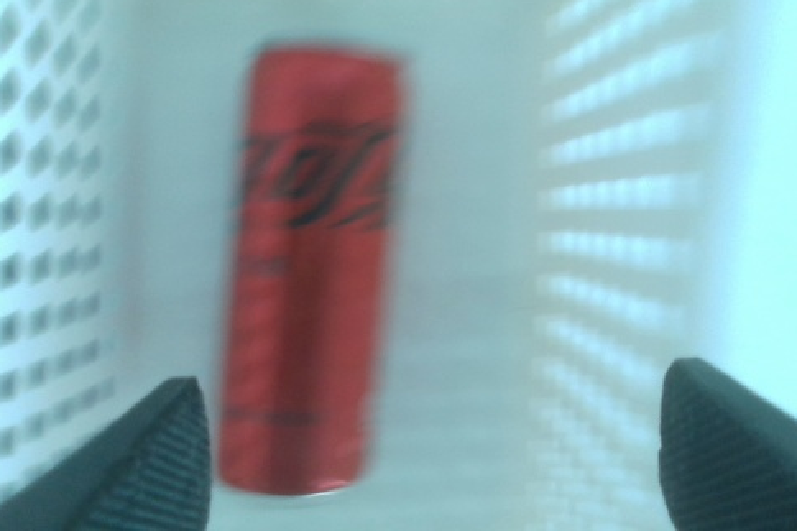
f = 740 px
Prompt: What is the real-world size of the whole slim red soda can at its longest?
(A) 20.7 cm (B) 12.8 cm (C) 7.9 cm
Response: B

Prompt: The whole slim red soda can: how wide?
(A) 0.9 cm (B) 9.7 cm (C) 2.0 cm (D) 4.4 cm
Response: D

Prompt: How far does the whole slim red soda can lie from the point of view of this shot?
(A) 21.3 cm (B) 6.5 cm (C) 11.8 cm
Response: A

